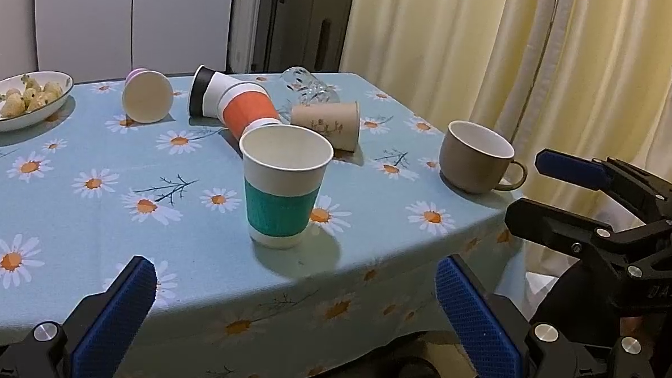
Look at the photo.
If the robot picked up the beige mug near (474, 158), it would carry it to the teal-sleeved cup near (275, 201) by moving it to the left in the frame.
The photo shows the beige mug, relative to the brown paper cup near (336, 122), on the right.
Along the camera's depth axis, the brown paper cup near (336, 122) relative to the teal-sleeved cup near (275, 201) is farther.
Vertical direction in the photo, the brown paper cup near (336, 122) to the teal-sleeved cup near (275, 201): down.
